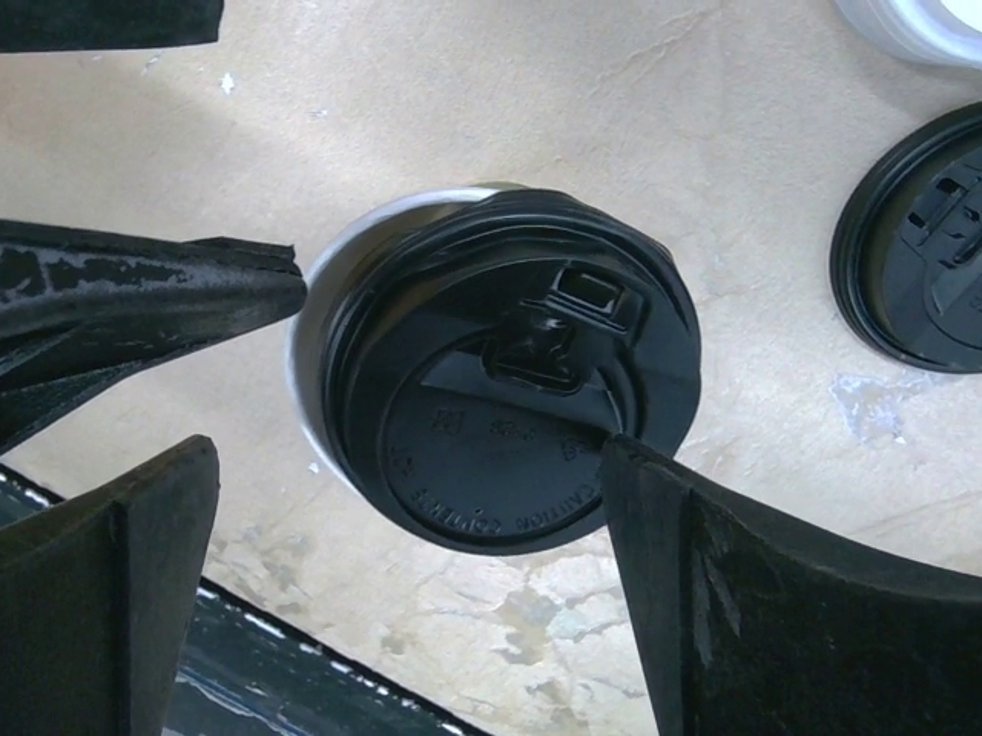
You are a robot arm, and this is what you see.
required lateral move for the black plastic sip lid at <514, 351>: right
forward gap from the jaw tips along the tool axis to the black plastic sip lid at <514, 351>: 11mm
